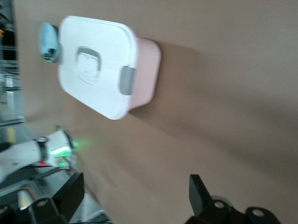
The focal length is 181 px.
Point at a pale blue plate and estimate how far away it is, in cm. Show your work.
Pixel: (47, 41)
Opposite edges: (45, 22), (52, 61)
Size in the image = sqrt((52 - 45)^2 + (61 - 22)^2) = 40 px
Real size ≈ 20.1 cm
Distance from the camera = focal length * real size / size in the image = 181 * 20.1 / 40 = 91.0 cm
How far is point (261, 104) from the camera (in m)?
0.393
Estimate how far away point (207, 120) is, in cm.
47.7
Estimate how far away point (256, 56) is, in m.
0.383
